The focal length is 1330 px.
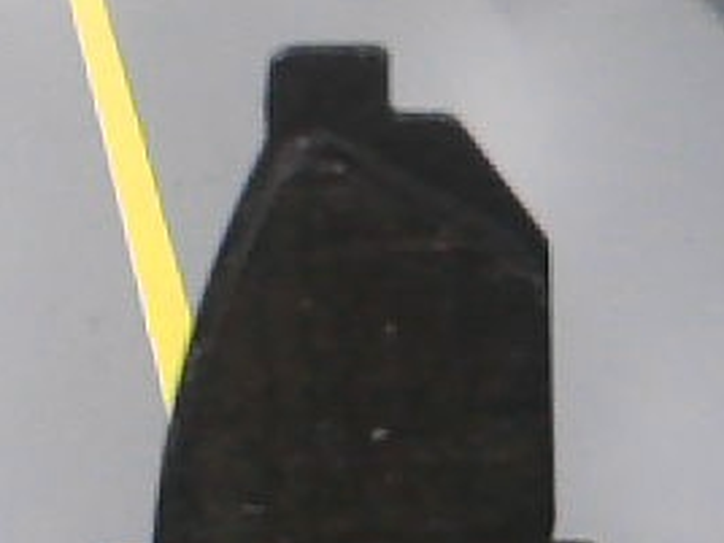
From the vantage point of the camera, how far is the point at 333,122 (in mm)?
126

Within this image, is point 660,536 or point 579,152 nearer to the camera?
point 660,536

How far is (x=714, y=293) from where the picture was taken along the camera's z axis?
1.679 meters

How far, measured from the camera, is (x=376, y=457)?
0.128 metres

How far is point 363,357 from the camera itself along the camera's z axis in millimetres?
127

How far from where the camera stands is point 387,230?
125mm

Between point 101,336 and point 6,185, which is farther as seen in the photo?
point 6,185

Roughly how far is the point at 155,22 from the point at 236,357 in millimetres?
2107

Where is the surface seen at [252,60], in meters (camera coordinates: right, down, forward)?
(-0.167, -0.322, 2.039)

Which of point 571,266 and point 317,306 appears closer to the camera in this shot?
point 317,306

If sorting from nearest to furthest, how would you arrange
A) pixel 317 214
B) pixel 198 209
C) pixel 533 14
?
pixel 317 214
pixel 198 209
pixel 533 14

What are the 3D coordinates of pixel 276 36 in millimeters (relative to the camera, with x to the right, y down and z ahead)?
(-134, -370, 2102)

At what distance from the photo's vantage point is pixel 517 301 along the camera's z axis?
12.7 centimetres

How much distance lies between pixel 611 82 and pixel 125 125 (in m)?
0.739

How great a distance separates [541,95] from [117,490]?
3.129 feet

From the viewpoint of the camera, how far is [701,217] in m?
1.794

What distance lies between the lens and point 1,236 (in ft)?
5.674

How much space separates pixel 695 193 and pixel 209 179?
0.669 m

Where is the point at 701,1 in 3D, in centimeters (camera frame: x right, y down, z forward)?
(56.9, -45.3, 225.6)

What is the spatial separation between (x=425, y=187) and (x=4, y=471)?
137.2 cm

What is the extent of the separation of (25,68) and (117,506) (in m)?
0.900

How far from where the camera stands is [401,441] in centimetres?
12.8

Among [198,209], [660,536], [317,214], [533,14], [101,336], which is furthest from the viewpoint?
[533,14]
